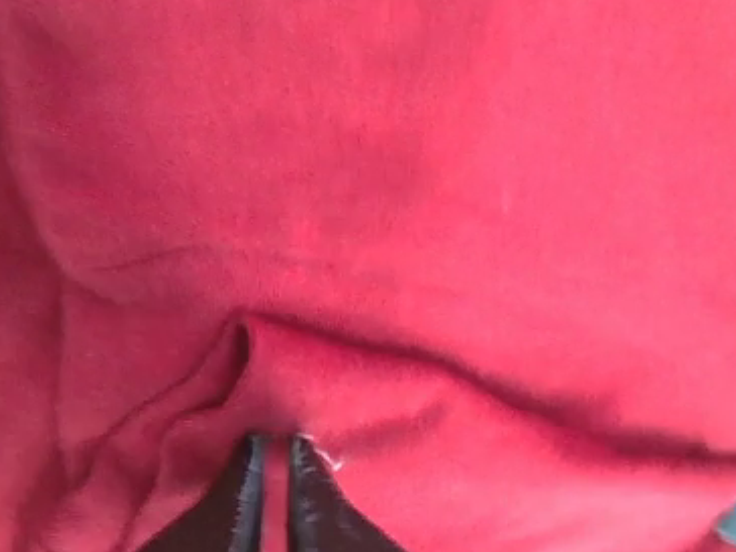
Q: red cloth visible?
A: Yes
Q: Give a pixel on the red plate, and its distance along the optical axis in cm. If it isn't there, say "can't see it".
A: can't see it
